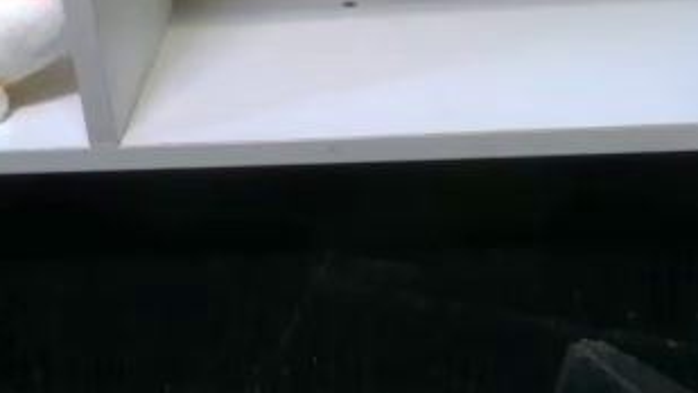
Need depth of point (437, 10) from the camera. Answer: Around 42.6 cm.
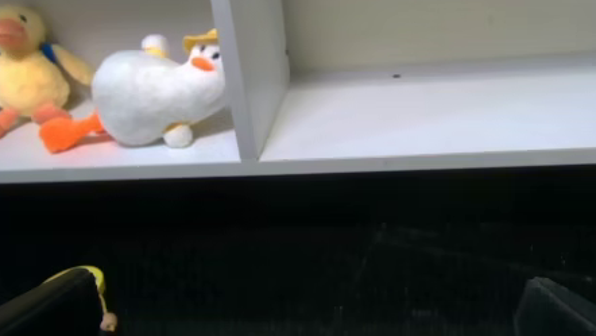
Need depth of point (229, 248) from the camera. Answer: Around 38.5 cm.
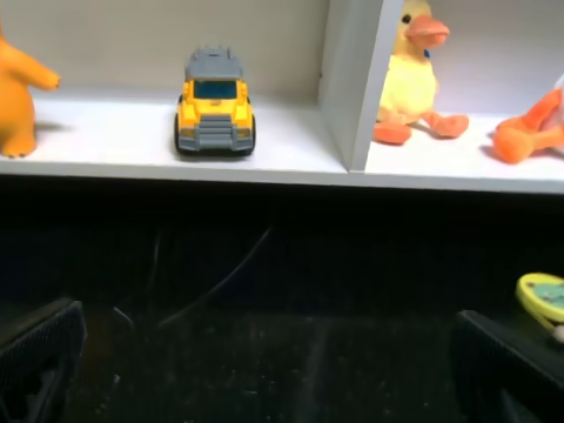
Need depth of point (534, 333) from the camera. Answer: Around 30.8 cm.
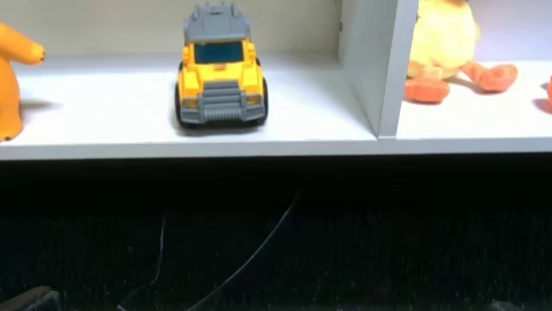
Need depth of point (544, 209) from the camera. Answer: Around 38.9 cm.
